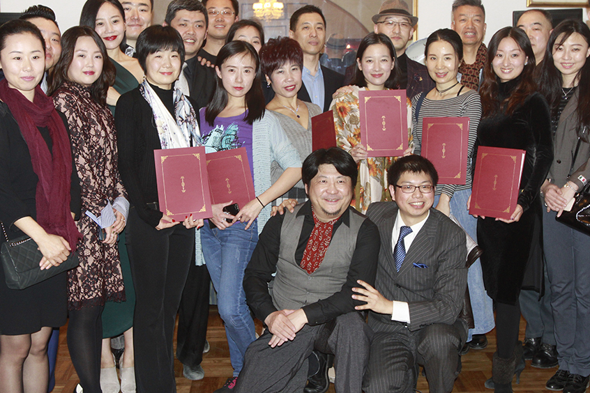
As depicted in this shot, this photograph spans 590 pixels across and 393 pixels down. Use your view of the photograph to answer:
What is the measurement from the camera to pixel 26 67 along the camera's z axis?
225 centimetres

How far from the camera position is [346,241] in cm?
270

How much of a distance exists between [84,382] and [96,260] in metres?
0.54

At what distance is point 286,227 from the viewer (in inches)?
110

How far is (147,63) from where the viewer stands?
2.65 m

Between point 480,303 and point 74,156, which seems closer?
point 74,156

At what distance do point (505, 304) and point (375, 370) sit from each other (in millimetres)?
730

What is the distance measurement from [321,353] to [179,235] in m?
0.97

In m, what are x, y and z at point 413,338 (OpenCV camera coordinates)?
(0.56, 0.68, 2.70)

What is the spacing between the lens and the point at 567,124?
111 inches

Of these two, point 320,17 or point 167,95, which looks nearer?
point 167,95

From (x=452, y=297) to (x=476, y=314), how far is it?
2.02ft

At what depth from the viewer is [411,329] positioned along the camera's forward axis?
2.64 m

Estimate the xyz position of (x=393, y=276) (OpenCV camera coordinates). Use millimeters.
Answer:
(473, 382, 2732)

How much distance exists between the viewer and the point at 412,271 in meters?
2.68

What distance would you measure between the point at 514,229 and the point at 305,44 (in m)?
1.74

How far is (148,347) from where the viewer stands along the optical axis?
2657 mm

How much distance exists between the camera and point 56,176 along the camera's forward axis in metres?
2.27

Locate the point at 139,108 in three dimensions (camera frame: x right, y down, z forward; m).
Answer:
(-0.69, -0.39, 2.57)

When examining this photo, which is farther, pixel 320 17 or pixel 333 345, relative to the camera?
pixel 320 17

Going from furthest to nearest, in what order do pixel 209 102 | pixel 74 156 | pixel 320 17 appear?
pixel 320 17 > pixel 209 102 > pixel 74 156

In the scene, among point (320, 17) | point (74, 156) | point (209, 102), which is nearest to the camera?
point (74, 156)

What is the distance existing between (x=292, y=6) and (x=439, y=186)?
124 inches
